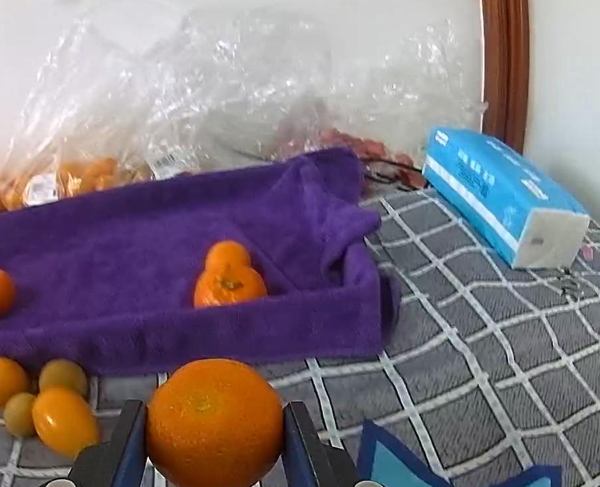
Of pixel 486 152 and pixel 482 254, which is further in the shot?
pixel 486 152

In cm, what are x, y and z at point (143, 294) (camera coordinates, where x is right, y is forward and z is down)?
(-11.0, 27.3, 3.5)

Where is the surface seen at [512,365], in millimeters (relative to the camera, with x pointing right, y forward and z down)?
(128, 212, 64)

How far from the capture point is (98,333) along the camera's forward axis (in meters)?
0.20

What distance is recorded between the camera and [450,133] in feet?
1.20

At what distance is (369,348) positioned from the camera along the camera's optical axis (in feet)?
0.73

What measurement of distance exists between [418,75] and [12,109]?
529mm

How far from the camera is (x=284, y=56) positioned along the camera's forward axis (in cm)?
35.3

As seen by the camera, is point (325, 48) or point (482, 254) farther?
point (325, 48)

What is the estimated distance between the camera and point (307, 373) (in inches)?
8.36

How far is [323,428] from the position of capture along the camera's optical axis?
0.606 feet

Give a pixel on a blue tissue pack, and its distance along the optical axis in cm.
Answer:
[500,200], 29.8 cm

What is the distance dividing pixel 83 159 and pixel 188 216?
176mm

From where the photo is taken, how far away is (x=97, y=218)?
14.15 inches

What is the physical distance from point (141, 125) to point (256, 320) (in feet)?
1.08

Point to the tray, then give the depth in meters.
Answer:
(141, 247), 0.329 meters

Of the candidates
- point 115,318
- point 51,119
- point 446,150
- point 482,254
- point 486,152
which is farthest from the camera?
point 51,119

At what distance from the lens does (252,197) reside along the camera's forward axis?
38.4cm

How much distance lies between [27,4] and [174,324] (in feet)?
1.62
